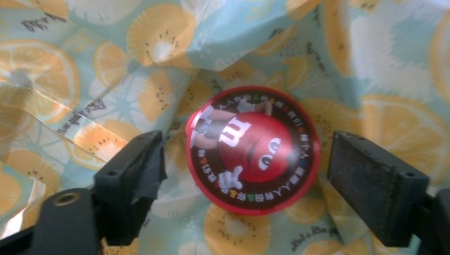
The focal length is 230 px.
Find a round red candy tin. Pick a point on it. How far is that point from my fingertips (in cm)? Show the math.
Where the fingertips would meet: pixel (242, 140), depth: about 11.2 cm
Round red candy tin: pixel (252, 143), depth: about 11.4 cm
Ahead = object depth - fingertip depth = 11.4 - 11.2 = 0.2 cm
Right of the fingertips: about 0.5 cm
Down from the fingertips: about 0.2 cm
Total distance = sqrt(ahead^2 + right^2 + down^2) = sqrt(0.2^2 + 0.5^2 + 0.2^2) = 0.6 cm
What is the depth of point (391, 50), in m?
0.096
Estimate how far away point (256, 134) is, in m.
0.116
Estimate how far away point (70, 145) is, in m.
0.140
